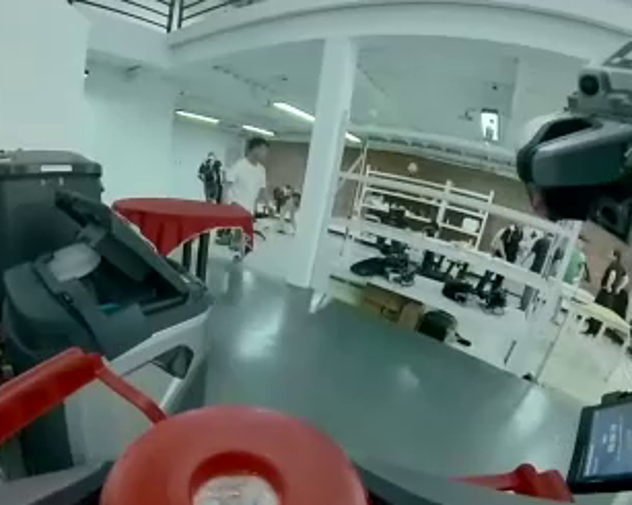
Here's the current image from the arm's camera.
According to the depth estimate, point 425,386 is one hundred eighty-six centimetres from the camera.
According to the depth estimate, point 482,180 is six hundred forty-four centimetres from the camera.
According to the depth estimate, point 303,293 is two hundred ninety-eight centimetres from the camera.
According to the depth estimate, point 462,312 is two hundred forty-nine centimetres from the camera.
